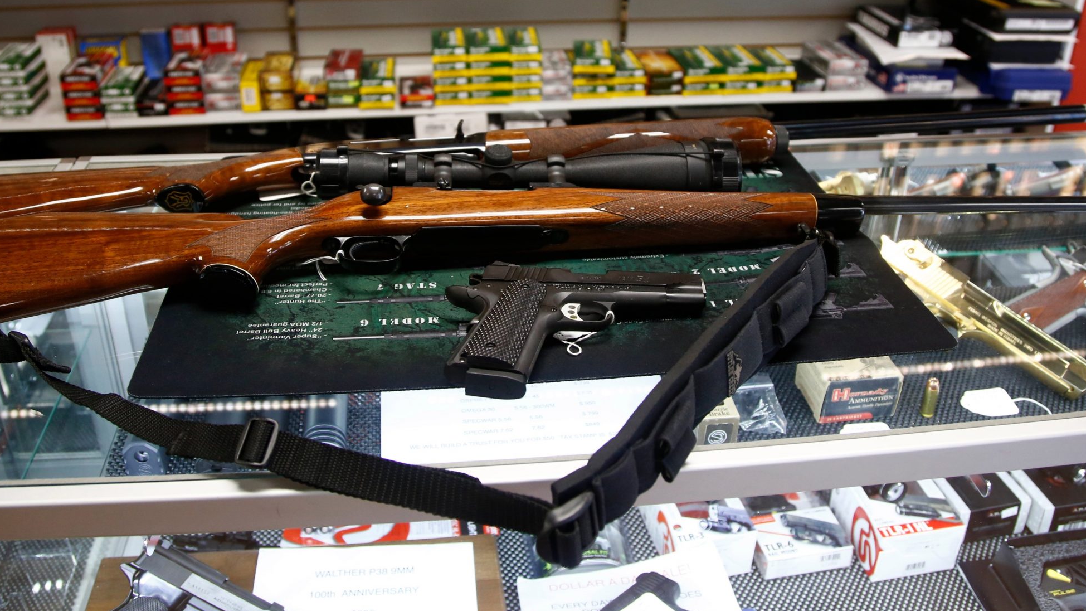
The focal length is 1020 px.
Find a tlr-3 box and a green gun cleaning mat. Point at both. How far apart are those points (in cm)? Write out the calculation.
Tlr-3 box: at (900, 527), depth ≈ 91.3 cm
Green gun cleaning mat: at (431, 326), depth ≈ 78.2 cm
Difference in the image plane ≈ 45.5 cm
Depth difference = 91.3 - 78.2 = 13.1 cm
Straight-line distance = √(difference in the image plane² + depth difference²) = √(45.5² + 13.1²) = 47.3 cm
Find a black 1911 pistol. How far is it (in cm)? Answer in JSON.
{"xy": [548, 314], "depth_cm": 77.5}
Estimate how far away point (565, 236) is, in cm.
88.1
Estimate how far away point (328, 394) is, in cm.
71.8
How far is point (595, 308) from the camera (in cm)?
78.2
